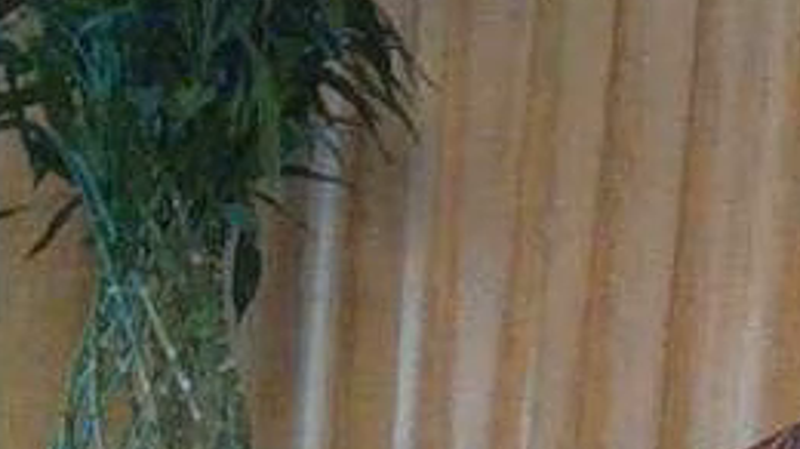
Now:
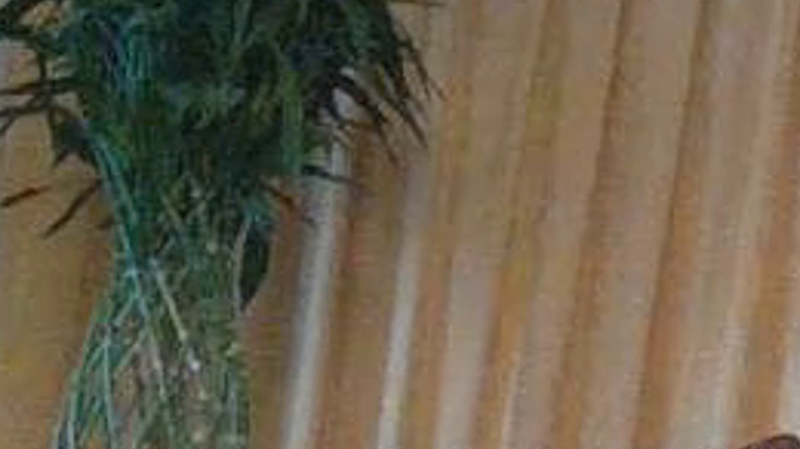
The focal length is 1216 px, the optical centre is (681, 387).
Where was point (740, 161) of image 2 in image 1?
[752, 133]
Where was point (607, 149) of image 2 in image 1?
[612, 129]
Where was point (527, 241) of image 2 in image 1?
[534, 232]
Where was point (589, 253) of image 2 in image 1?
[599, 241]
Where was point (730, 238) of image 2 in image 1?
[747, 215]
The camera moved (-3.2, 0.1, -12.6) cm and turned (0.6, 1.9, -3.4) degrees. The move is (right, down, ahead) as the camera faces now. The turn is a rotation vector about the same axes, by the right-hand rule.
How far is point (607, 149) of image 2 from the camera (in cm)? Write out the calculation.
In image 1: (612, 129)
Lens distortion: small
Without the rotation = (612, 129) rotated by (-0.6, -1.9, 3.4) degrees = (587, 137)
Parallax in x = 587 − 607 = -20 px
Pixels from centre = 587 − 681 = -94 px
Depth = (focal length × move right − pixels from centre × move ahead) / parallax = (1216 × (-3.2) − (-94) × (-12.6)) / (-20) = (-3891.2 − 1184.4) / (-20) = -5075.6 / (-20) = 253.8 cm
